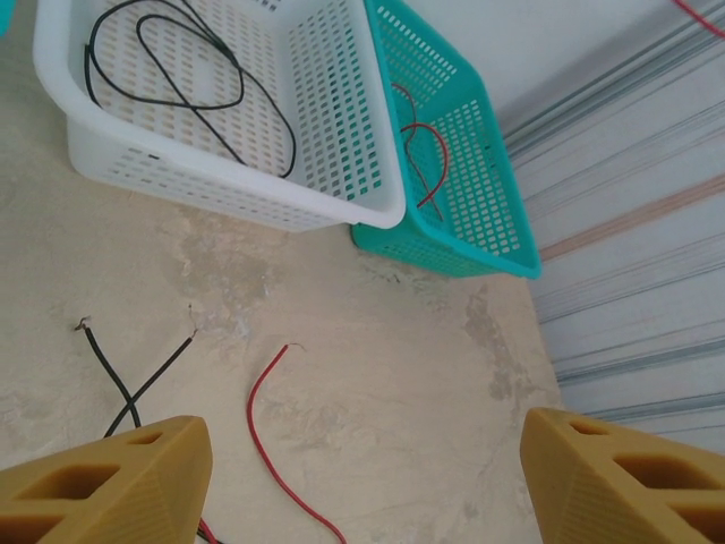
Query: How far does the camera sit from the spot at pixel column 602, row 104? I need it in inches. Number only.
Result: 31.2
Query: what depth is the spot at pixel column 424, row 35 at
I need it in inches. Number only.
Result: 23.3
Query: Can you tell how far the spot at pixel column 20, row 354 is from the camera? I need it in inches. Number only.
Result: 9.5
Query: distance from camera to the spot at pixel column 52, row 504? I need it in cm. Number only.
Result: 6.0
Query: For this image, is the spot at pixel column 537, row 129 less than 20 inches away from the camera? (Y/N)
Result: N
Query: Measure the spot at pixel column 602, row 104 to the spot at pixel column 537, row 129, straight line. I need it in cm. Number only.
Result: 11.7
